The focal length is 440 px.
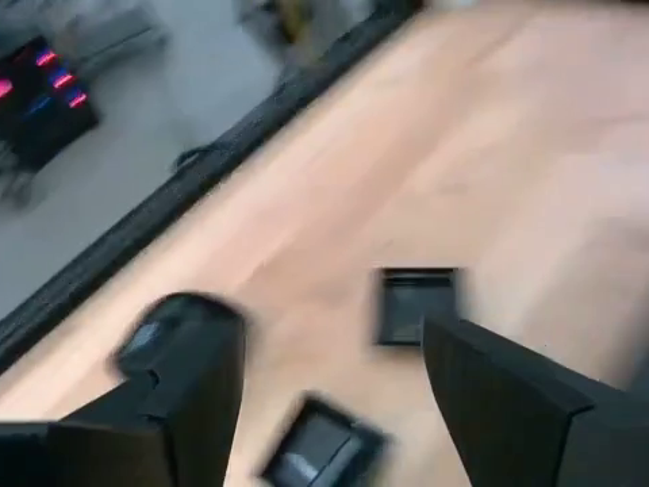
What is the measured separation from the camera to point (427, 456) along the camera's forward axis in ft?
0.876

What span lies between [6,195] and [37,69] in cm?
65.7

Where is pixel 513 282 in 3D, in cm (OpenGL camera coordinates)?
(13.6, -2.8, -32.8)

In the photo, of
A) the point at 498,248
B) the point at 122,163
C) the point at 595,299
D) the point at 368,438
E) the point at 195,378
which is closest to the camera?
the point at 195,378

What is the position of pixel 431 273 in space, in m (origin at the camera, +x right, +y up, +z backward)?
(0.079, -0.023, -0.334)

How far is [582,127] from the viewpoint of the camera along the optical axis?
1.342 ft

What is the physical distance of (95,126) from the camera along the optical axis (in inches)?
91.85

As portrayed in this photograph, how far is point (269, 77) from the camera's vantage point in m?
2.254

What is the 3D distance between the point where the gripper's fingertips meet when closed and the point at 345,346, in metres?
0.217

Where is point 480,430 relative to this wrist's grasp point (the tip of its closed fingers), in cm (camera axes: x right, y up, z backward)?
(2.7, -1.4, 2.9)

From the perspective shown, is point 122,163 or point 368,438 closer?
point 368,438

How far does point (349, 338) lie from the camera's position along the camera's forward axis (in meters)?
0.323

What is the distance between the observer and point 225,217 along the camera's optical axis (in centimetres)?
42.1

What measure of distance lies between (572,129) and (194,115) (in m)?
2.066

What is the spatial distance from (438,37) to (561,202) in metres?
0.286

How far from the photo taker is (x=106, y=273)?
0.394 metres

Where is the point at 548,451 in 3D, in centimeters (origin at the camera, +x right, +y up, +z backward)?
(3.1, -2.9, -6.3)

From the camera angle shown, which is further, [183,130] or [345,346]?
[183,130]

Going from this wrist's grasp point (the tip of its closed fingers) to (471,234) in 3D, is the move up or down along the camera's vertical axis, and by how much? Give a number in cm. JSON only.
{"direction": "up", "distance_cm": 2.7}

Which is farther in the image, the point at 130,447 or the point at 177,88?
the point at 177,88

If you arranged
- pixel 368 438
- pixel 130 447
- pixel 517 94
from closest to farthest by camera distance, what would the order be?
pixel 130 447 < pixel 368 438 < pixel 517 94

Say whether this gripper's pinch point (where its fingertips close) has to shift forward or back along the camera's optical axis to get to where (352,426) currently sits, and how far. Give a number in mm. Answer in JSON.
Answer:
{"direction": "forward", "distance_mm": 171}

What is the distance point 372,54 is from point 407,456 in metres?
0.455

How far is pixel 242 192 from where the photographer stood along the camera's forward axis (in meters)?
0.438

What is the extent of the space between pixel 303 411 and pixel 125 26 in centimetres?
321.7

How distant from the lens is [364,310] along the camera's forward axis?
33.5cm

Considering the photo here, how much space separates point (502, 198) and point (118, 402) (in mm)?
367
